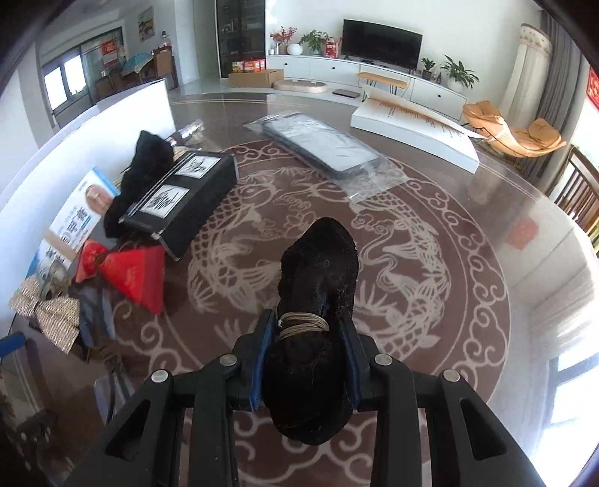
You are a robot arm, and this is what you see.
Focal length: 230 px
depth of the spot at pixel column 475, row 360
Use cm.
11.6 cm
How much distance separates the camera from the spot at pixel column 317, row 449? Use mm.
91 mm
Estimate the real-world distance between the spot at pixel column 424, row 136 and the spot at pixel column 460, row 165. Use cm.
6.8 cm
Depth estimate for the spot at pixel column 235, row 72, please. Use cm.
215.8 cm
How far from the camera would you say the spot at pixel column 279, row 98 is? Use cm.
38.9 cm
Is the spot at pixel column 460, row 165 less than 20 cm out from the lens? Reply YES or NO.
NO
